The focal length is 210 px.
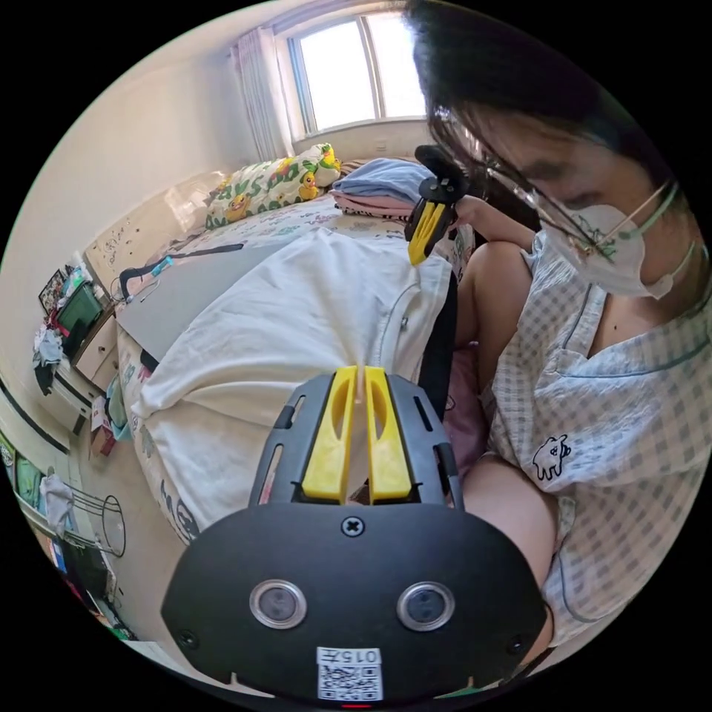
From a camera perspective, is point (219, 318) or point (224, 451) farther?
point (219, 318)

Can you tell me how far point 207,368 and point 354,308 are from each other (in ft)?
0.853

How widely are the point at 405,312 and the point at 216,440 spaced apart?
1.169 ft

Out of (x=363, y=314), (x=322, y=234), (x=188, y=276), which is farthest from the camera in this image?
(x=188, y=276)

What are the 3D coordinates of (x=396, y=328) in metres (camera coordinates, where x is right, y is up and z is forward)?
(0.062, 0.054, 0.328)

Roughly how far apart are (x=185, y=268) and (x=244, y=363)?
1147mm

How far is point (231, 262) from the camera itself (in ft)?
2.228

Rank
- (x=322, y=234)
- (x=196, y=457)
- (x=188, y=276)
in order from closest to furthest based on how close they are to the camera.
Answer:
(x=196, y=457) → (x=322, y=234) → (x=188, y=276)

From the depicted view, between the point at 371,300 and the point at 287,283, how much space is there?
6.99 inches

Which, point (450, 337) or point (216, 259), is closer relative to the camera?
point (450, 337)

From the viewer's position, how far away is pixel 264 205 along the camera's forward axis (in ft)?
4.467

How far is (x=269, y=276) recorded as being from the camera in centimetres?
41.3

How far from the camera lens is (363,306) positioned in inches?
13.55

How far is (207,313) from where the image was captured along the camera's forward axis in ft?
1.198

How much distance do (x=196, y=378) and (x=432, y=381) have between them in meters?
0.382

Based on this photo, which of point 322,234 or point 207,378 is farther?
point 322,234

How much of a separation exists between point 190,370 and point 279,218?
1.163m

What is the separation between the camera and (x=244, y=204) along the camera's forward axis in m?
1.365

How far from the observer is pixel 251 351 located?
283mm

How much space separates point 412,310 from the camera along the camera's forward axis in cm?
36.1

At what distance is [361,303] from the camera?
0.349 m

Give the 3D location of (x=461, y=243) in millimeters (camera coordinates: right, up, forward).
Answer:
(475, 542, 792)

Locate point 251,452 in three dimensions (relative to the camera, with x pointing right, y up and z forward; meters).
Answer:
(-0.131, -0.111, 0.220)
